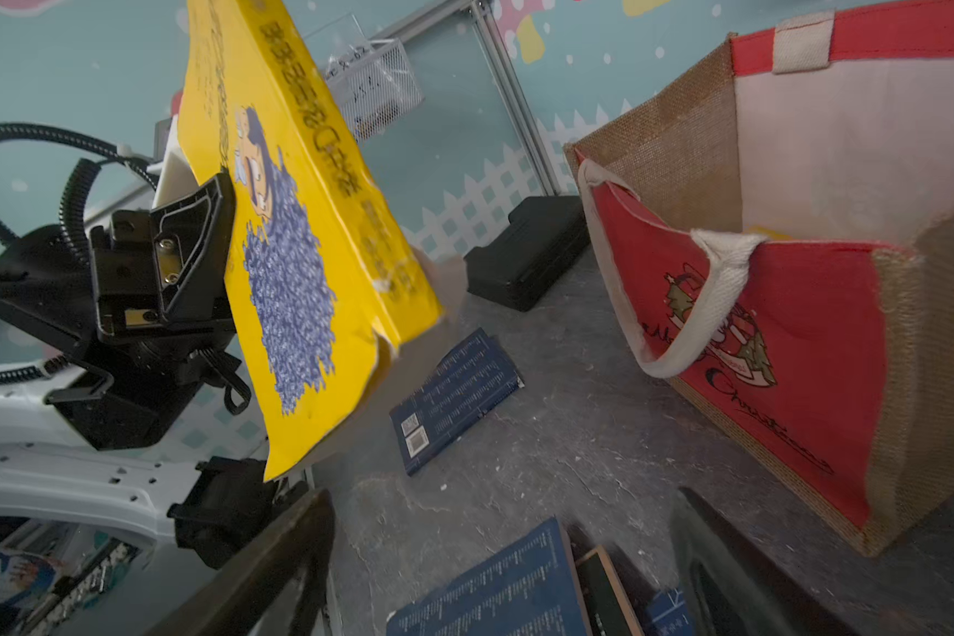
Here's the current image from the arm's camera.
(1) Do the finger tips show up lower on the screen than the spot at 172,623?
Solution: No.
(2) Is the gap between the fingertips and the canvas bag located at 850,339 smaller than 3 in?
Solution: no
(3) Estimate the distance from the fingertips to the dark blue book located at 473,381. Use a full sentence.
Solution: Measured at the fingertips, my distance to the dark blue book located at 473,381 is 0.442 m.
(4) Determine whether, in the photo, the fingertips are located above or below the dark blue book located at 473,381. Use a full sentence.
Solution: In the photo, the fingertips are below the dark blue book located at 473,381.
